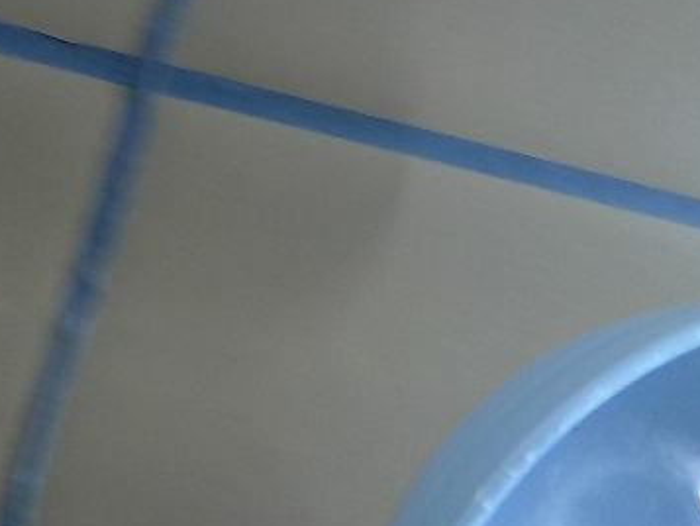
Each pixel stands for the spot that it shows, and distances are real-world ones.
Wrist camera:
How far from the spot at pixel (453, 214) is the spot at pixel (677, 256)? A rough figure will do. Roughly 82 mm.
Find the depth of the spot at pixel (481, 34). A rough figure will do. About 296 mm.
Is the gap between the camera and the spot at pixel (191, 440) smaller than 100 mm? No
200 mm: is the spot at pixel (340, 305) farther than that from the camera? Yes
Estimate the camera's range to the spot at pixel (677, 256). A rough figure will do. Approximately 321 mm.
Straight-line distance, the spot at pixel (571, 297) to the spot at pixel (191, 440)? A rough figure will do. approx 134 mm
